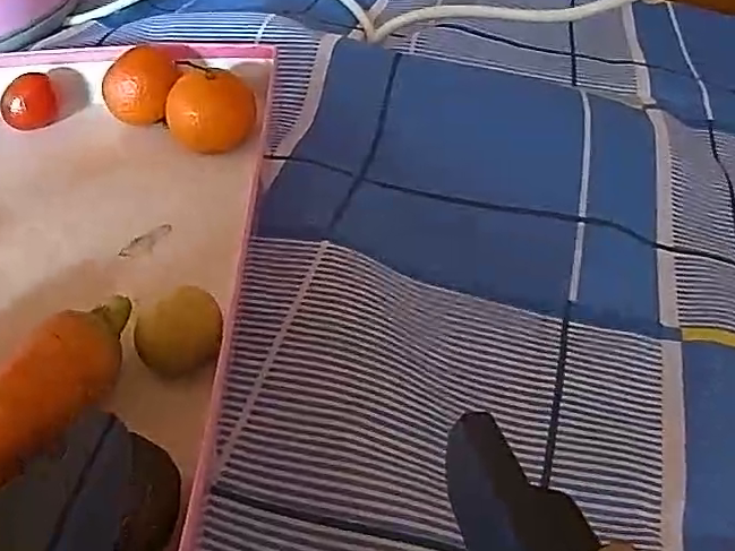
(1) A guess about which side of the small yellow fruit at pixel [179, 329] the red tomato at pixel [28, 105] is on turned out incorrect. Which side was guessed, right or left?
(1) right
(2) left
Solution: (1)
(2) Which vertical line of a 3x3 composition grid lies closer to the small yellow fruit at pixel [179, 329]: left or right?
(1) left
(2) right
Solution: (1)
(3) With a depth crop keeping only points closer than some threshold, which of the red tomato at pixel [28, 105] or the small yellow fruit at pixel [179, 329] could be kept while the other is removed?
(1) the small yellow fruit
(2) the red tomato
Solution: (1)
